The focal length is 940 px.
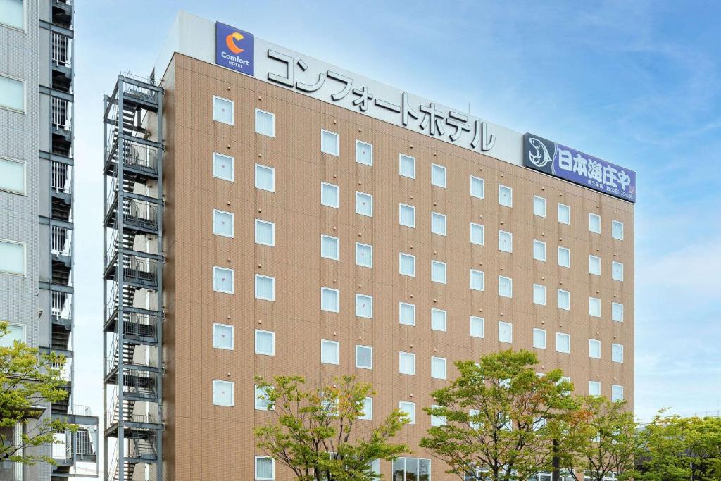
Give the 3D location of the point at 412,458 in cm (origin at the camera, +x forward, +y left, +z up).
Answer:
(6100, -340, -1416)

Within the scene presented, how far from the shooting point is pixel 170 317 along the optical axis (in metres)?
53.1

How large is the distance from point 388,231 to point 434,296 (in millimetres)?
5751

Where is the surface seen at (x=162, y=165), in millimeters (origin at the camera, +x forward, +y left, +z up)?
(56094, 11786, 4496)

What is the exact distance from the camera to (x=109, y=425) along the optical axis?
53.9 meters

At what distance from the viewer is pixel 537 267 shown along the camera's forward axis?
71812mm

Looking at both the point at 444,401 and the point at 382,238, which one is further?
the point at 382,238

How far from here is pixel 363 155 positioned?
6269 cm

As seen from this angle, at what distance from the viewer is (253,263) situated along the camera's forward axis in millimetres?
56156

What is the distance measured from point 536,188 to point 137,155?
31483 millimetres

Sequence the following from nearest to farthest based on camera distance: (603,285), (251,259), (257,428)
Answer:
(257,428) < (251,259) < (603,285)

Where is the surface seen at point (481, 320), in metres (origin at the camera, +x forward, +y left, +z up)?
(67.12, -8.67, -5.73)

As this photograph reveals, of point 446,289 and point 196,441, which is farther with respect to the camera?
point 446,289

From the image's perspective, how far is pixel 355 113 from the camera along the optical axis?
62.9 meters

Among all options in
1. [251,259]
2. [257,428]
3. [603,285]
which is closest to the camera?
[257,428]

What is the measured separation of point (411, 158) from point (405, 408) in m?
17.2

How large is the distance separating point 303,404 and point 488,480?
11436mm

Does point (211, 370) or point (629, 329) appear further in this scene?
point (629, 329)

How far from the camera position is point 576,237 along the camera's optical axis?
75375 mm

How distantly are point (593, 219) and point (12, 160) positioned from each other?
4796 cm

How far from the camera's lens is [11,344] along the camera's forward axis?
42.9 metres

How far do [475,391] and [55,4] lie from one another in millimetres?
30177

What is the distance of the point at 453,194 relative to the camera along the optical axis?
67188mm
